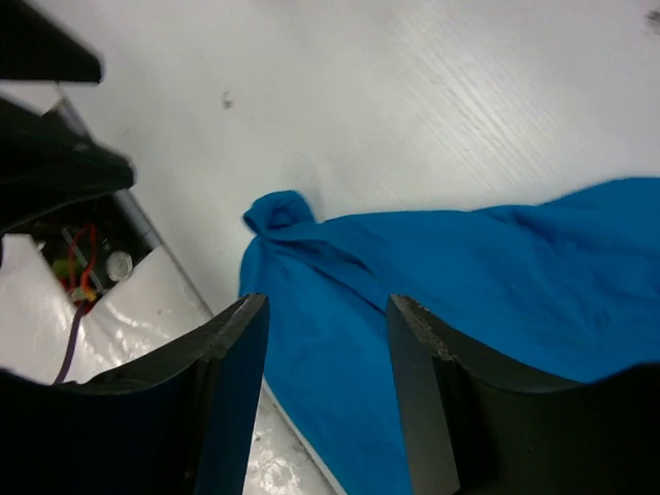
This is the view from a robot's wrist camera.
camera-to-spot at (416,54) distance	13.7 inches.
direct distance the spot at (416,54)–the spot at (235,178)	7.8 inches.
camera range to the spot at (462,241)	11.6 inches.
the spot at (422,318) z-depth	4.4 inches.
